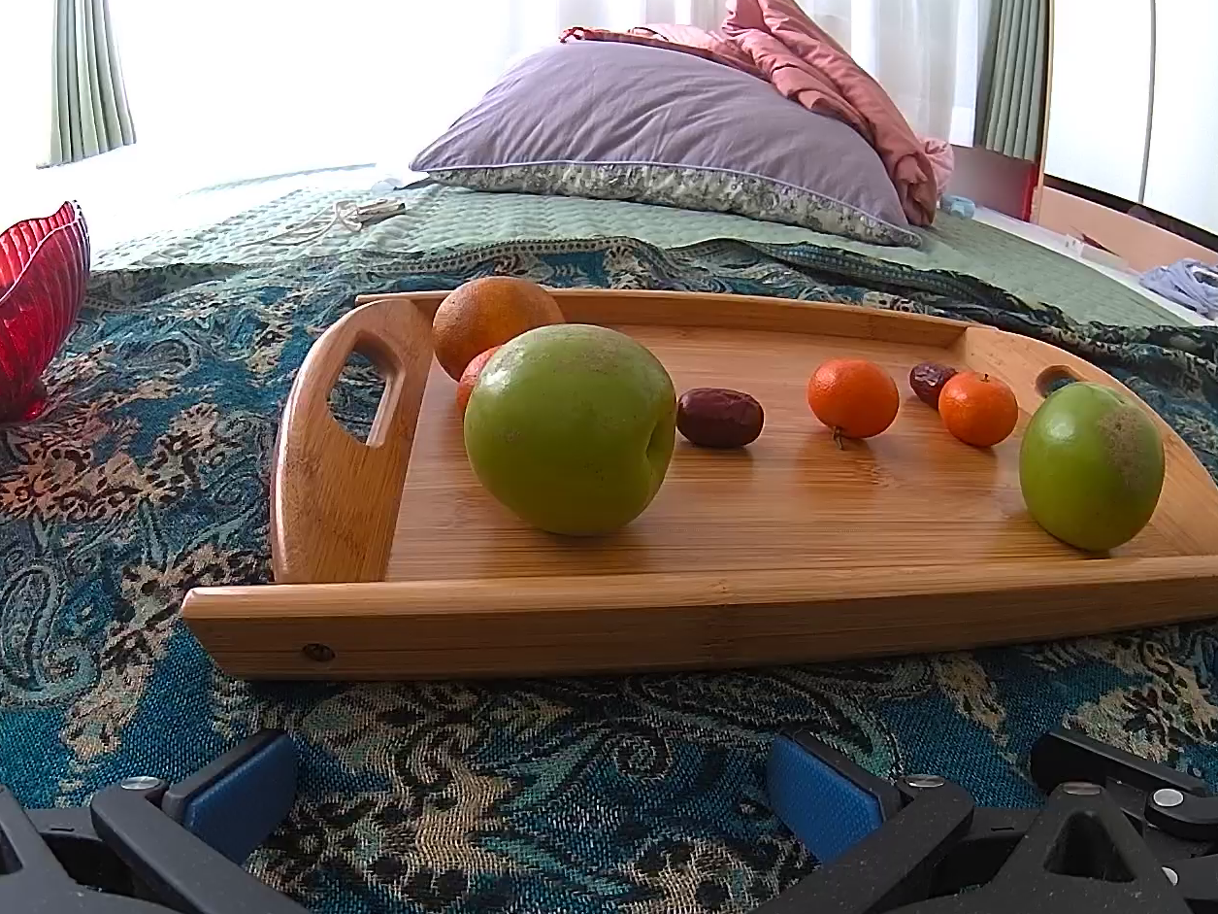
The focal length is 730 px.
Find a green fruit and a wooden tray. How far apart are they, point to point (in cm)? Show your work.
Green fruit: pixel (570, 415), depth: about 17.4 cm
Wooden tray: pixel (796, 546), depth: about 20.6 cm
Offset in the image plane: about 7.5 cm
Depth offset = 20.6 - 17.4 = 3.2 cm
Straight-line distance = sqrt(offset in the image plane^2 + depth offset^2) = sqrt(7.5^2 + 3.2^2) = 8.2 cm
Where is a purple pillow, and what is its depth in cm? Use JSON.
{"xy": [586, 117], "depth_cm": 83.4}
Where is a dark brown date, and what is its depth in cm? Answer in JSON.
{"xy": [710, 415], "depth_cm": 24.2}
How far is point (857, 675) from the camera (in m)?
0.170
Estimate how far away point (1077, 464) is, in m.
0.185
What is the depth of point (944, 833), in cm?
7.3
